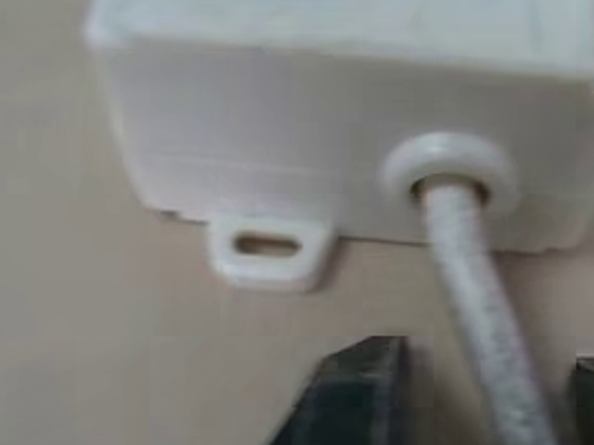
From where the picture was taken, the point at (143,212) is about 5.1 in away.
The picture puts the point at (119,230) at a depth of 5.1 in.
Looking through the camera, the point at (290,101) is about 4.3 in away.
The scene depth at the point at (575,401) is 3.6 in.
